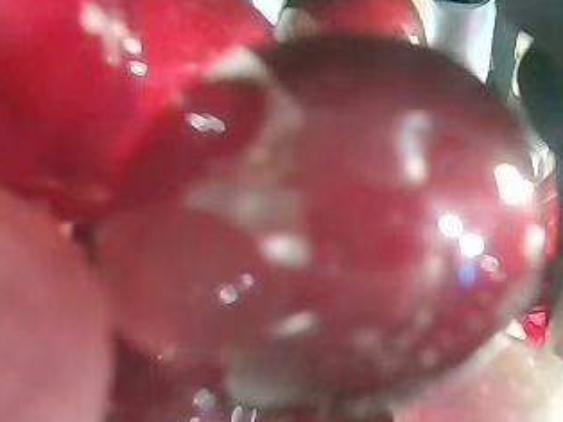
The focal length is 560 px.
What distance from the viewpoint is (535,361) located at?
67 mm

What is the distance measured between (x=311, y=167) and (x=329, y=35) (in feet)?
0.059

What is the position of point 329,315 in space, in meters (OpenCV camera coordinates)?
(0.005, 0.011, 0.057)

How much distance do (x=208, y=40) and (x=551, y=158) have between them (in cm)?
4.2

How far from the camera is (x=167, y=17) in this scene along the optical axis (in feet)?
0.222

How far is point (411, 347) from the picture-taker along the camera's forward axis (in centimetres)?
6.0

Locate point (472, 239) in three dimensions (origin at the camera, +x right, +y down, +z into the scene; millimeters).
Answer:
(20, 3, 57)

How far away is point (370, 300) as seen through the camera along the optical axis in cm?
5.6

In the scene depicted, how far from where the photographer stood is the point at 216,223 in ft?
0.186

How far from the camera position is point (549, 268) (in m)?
0.067

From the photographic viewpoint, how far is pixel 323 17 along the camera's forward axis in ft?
0.326

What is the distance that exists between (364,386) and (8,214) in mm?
38

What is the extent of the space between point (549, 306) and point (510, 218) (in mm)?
21

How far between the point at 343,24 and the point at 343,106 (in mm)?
47

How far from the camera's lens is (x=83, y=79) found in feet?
0.182

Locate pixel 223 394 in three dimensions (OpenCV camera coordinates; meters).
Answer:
(-0.006, 0.020, 0.063)

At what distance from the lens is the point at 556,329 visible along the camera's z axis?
70 millimetres
